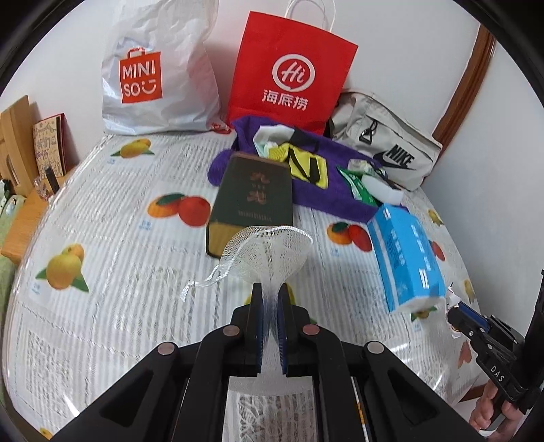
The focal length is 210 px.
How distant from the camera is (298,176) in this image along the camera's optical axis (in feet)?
1.013

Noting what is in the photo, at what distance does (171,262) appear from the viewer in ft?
0.670

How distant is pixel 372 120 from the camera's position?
0.390 meters

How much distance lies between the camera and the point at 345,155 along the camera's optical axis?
43.7cm

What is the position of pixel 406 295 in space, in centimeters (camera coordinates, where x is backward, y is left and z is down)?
(-20.9, -16.9, 7.3)

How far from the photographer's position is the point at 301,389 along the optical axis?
100 millimetres

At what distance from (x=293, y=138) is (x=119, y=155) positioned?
0.315 m

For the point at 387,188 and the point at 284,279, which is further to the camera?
the point at 387,188

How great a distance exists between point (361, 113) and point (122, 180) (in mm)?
499

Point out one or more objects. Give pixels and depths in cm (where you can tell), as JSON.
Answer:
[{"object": "beige pouch", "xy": [388, 143], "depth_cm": 40.4}, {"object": "dark green box", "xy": [253, 201], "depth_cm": 19.9}, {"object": "blue tissue pack", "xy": [408, 258], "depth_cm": 22.6}, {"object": "table", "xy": [112, 211], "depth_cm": 21.7}, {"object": "white mesh pouch", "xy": [272, 252]}, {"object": "purple towel", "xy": [333, 194], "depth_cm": 29.3}]

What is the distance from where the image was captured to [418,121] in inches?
20.13

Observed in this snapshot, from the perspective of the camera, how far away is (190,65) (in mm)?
230

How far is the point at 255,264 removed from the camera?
0.447 feet

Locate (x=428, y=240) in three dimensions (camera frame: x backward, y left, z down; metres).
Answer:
(-0.372, -0.363, 0.009)

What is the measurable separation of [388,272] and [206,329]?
24.1 centimetres

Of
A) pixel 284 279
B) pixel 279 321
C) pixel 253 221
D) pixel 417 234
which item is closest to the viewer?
pixel 279 321

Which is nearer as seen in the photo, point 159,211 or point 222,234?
point 222,234
